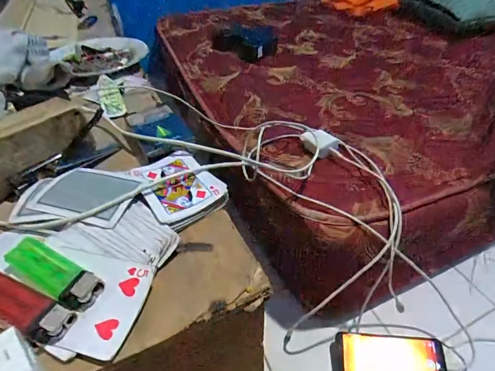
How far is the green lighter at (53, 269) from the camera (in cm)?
23.3
